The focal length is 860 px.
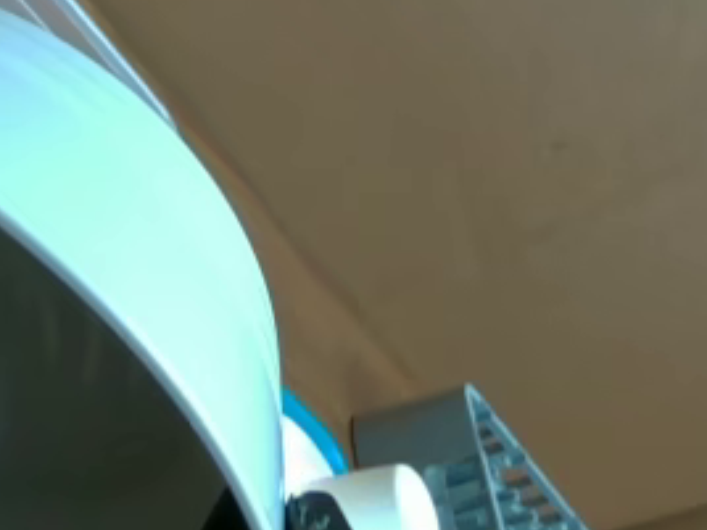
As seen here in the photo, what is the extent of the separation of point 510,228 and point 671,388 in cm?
36.5

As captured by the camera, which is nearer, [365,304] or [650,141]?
[650,141]

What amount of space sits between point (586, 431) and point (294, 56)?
2.151 ft

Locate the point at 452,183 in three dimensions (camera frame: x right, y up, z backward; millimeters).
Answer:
(85, 73, -766)

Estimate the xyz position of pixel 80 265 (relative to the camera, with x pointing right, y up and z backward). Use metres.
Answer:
(-0.022, 0.000, -0.067)

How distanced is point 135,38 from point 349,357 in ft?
1.17

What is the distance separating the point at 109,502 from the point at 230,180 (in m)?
0.59

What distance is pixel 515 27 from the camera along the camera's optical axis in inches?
25.86

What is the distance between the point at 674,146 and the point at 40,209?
766 millimetres

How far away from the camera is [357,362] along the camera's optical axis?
0.83 meters

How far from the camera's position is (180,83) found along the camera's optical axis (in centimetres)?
65.8

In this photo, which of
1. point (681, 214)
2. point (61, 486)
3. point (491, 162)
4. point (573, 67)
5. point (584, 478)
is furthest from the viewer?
point (584, 478)

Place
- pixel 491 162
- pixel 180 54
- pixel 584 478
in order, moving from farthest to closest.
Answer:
pixel 584 478
pixel 491 162
pixel 180 54

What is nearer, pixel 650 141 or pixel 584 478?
pixel 650 141

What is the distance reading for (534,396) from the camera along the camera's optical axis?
1024 mm

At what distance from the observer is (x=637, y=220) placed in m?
0.83

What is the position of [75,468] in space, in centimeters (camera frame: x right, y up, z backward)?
(-4.7, -3.4, -14.2)

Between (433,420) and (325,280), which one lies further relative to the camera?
(325,280)

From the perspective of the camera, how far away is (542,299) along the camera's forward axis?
896mm

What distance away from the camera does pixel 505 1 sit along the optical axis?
64.0 cm

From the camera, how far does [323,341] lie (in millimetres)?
771

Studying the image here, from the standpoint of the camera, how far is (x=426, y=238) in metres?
0.81

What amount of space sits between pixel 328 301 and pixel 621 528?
0.72 m
